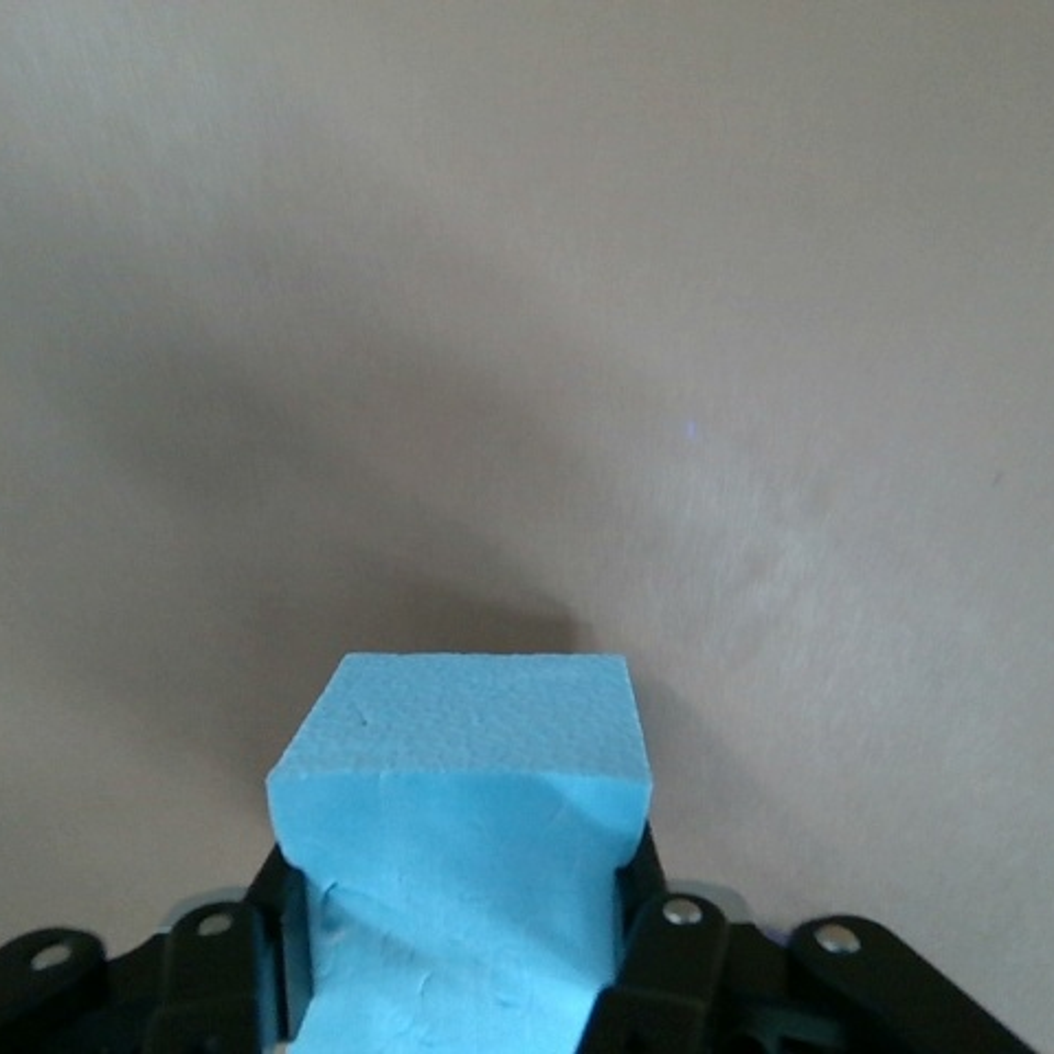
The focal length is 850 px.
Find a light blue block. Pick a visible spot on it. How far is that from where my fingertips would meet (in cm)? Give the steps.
Where the fingertips would meet: pixel (469, 839), depth: about 16.4 cm
Light blue block: pixel (460, 800), depth: about 12.7 cm
Forward = object depth - fingertip depth = 12.7 - 16.4 = -3.7 cm
Right of the fingertips: about 0.1 cm
Down from the fingertips: about -1.9 cm
Total distance = sqrt(forward^2 + right^2 + down^2) = sqrt((-3.7)^2 + 0.1^2 + (-1.9)^2) = 4.2 cm
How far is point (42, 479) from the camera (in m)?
0.20
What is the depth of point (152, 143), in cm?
19.5
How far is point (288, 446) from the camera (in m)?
0.20
